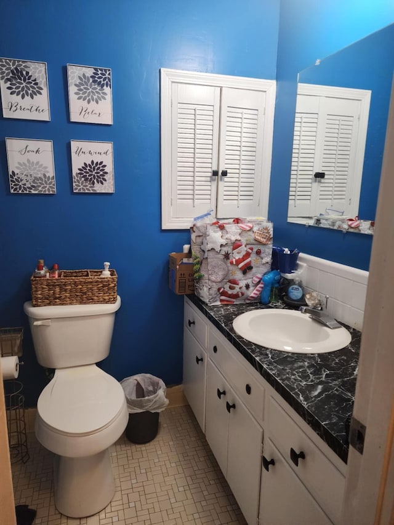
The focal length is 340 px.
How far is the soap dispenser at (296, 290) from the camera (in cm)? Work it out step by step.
Edges: (295, 278), (295, 301)
True size ≈ 11.5 cm
Size in pixels = 301 − 278 = 23 px
Depth = focal length × true size ÷ size in pixels = 340 × 11.5 ÷ 23 = 170.0 cm
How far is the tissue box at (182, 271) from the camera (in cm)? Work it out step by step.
Edges: (180, 252), (181, 295)
True size ≈ 24.4 cm
Size in pixels = √((181 − 180)² + (295 − 252)²) = 43 px
Depth = focal length × true size ÷ size in pixels = 340 × 24.4 ÷ 43 = 192.9 cm
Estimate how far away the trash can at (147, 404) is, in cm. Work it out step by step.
Edges: (142, 373), (148, 443)
True size ≈ 39.6 cm
Size in pixels = √((148 − 142)² + (443 − 373)²) = 70 px
Depth = focal length × true size ÷ size in pixels = 340 × 39.6 ÷ 70 = 192.3 cm
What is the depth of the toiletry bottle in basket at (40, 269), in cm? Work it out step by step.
Edges: (40, 259), (40, 277)
True size ≈ 9.7 cm
Size in pixels = 277 − 259 = 18 px
Depth = focal length × true size ÷ size in pixels = 340 × 9.7 ÷ 18 = 183.2 cm
